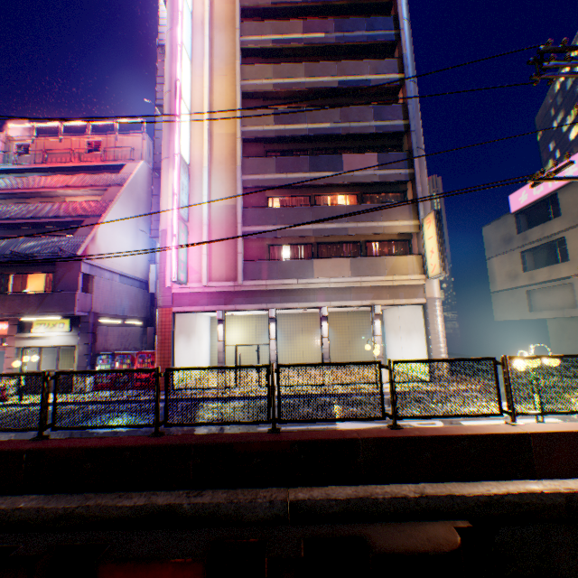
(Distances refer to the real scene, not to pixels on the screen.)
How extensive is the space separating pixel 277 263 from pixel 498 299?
2040 cm

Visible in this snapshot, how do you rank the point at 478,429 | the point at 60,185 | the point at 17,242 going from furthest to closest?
the point at 60,185
the point at 17,242
the point at 478,429

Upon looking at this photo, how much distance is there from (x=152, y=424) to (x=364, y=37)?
23616 millimetres

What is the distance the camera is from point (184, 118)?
16438 mm

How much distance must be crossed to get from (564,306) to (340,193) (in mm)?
16432

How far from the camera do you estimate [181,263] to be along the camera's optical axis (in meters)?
15.1

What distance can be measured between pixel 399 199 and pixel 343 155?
4.57 m

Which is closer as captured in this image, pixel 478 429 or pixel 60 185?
pixel 478 429

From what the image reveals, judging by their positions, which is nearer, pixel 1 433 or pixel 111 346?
pixel 1 433

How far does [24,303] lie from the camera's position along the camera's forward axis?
50.4 feet

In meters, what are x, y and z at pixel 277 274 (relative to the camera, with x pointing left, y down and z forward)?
(0.63, -0.83, 16.11)

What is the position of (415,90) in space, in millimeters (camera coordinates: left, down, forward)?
(-7931, -12390, 18062)

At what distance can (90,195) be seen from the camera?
71.7 ft

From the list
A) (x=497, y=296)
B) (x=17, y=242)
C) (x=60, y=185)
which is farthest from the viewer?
(x=497, y=296)

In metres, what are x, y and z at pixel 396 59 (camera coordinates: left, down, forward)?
(-6.68, -14.35, 18.05)

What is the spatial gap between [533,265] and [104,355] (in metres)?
30.0

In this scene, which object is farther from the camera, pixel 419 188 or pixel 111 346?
pixel 111 346

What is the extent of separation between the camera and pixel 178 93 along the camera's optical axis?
16031mm

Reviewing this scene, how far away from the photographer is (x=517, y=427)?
5.39m

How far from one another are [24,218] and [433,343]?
2582 centimetres

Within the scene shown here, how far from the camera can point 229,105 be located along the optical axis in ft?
58.6

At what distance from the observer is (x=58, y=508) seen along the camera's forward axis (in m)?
4.72

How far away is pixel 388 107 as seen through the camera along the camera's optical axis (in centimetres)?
1752
